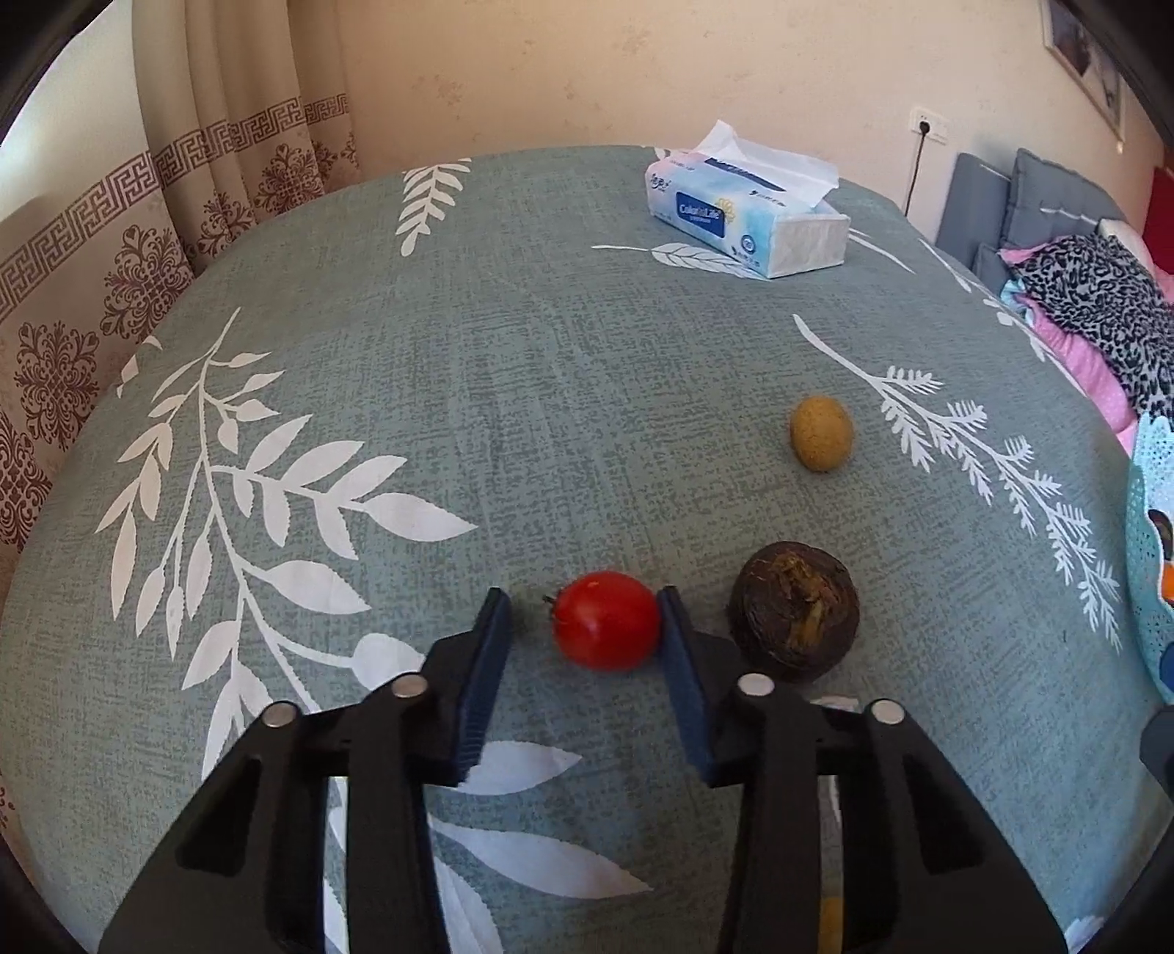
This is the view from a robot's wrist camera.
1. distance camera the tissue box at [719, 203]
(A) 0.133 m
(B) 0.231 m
(B)
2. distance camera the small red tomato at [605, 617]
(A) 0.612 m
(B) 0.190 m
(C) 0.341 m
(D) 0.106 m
(D)
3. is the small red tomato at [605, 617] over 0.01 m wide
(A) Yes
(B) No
(A)
